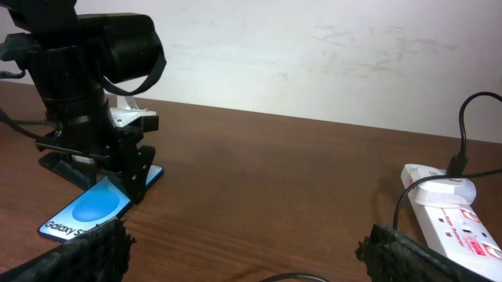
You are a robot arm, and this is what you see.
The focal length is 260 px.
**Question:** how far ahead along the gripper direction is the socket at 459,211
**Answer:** 7.0 in

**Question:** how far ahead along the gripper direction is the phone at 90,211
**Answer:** 7.1 in

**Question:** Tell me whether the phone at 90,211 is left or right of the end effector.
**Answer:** left

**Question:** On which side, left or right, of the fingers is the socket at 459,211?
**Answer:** right

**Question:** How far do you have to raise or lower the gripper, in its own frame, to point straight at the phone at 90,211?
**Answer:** down by 5.7 in

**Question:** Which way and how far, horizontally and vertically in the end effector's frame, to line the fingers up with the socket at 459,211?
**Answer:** right by 10.2 in and down by 5.5 in

